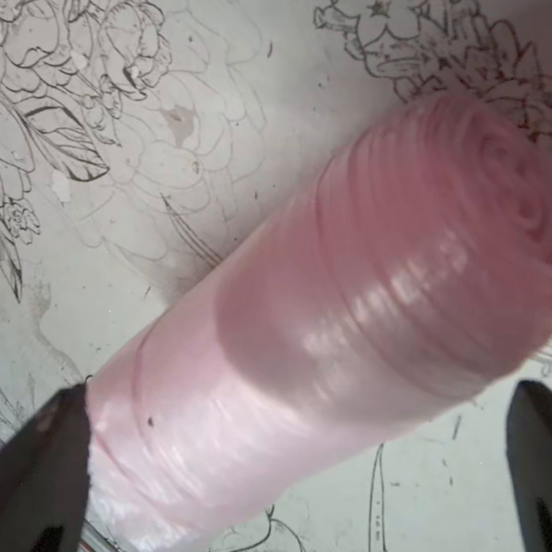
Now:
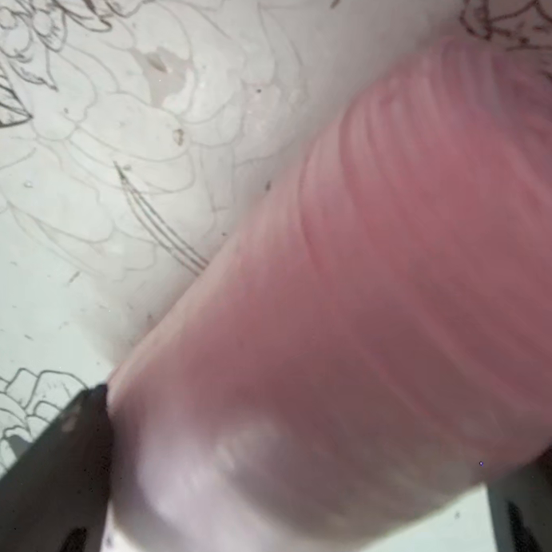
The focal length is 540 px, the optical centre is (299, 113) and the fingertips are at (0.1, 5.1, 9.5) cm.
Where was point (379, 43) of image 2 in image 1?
[300, 75]
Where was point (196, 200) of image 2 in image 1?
[213, 215]
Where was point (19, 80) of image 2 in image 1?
[99, 143]
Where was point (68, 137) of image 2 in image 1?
[131, 180]
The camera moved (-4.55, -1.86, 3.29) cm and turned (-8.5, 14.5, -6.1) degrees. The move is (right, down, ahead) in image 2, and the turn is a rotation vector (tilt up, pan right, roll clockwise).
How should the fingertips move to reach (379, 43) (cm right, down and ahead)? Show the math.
In image 1: (300, 75)
Lens distortion: small
Corrected for the turn = (300, 75) rotated by (8.5, -14.5, 6.1) degrees = (168, -17)
Shift in x = 168 − 379 = -211 px
Pixels from centre = 168 − 299 = -131 px
Depth = (focal length × move right − pixels from centre × move ahead) ÷ shift = (540 × (-4.55) − (-131) × 3.29) ÷ (-211) = (-2457 − (-430.99)) ÷ (-211) = -2026.01 ÷ (-211) = 9.6 cm
Right of the camera = (x − centre x) × depth ÷ focal length = (379 − 299) × 9.6 ÷ 540 = 1.4 cm
Down from the camera = (y − centre y) × depth ÷ focal length = (43 − 113) × 9.6 ÷ 540 = -1.2 cm
From the fingertips = (right, down, depth) − fingertips = (1.4, -1.2, 9.6) − (0.1, 5.1, 9.5) = (1.3, -6.3, 0.1) cm
Between the fingers? no
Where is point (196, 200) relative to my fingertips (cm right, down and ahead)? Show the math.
In image 1: (213, 215)
Lens distortion: small
Corrected for the turn = (213, 215) rotated by (8.5, -14.5, 6.1) degrees = (59, 120)
Shift in x = 59 − 196 = -137 px
Pixels from centre = 59 − 299 = -240 px
Depth = (focal length × move right − pixels from centre × move ahead) ÷ shift = (540 × (-4.55) − (-240) × 3.29) ÷ (-137) = (-2457 − (-789.6)) ÷ (-137) = -1667.4 ÷ (-137) = 12.2 cm
Right of the camera = (x − centre x) × depth ÷ focal length = (196 − 299) × 12.2 ÷ 540 = -2.3 cm
Down from the camera = (y − centre y) × depth ÷ focal length = (200 − 113) × 12.2 ÷ 540 = 2.0 cm
From the fingertips = (right, down, depth) − fingertips = (-2.3, 2.0, 12.2) − (0.1, 5.1, 9.5) = (-2.4, -3.1, 2.7) cm
Between the fingers? no
